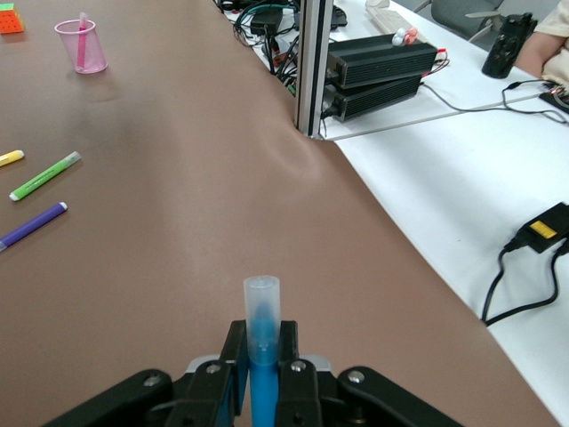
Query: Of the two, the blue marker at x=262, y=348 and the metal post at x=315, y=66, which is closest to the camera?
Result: the blue marker
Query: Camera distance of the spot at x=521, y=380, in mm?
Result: approx. 388 millimeters
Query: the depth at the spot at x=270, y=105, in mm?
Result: approx. 782 millimeters
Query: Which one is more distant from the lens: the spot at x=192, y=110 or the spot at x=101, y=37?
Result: the spot at x=101, y=37
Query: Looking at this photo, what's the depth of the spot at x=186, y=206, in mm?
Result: approx. 561 millimeters
